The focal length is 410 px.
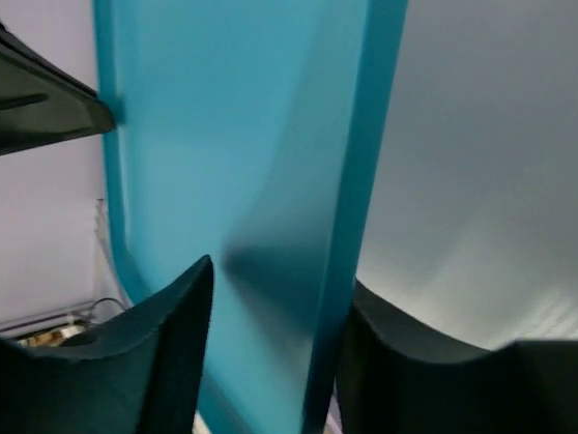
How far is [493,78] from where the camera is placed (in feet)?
0.474

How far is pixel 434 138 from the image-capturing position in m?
0.166

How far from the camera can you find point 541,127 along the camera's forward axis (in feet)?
0.443

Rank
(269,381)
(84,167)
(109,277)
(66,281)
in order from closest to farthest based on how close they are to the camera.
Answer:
1. (269,381)
2. (84,167)
3. (109,277)
4. (66,281)

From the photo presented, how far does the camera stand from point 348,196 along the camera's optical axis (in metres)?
0.078

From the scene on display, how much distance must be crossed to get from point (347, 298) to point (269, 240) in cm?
3.3

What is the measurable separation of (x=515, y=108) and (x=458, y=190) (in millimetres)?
36

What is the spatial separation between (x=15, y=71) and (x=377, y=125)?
209 millimetres

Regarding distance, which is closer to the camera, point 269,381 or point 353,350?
point 353,350

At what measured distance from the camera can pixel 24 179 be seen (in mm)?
588

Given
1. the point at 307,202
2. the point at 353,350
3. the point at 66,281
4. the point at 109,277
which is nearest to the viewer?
the point at 353,350

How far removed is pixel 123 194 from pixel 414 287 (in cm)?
16.8

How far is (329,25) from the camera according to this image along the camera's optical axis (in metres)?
0.080

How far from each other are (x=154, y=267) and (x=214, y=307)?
0.127 m

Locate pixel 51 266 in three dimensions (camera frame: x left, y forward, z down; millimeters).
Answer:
(443, 737, 93)

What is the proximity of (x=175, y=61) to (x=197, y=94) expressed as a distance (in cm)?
2.2

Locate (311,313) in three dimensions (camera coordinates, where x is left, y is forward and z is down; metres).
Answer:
(-0.006, 0.105, 0.025)

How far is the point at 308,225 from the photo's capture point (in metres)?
0.098

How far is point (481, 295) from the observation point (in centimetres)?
16.0

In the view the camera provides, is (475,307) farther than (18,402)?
Yes

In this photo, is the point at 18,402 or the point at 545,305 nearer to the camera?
the point at 18,402

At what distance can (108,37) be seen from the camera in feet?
0.672

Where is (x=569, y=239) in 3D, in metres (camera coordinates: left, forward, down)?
(-0.091, 0.134, 0.007)
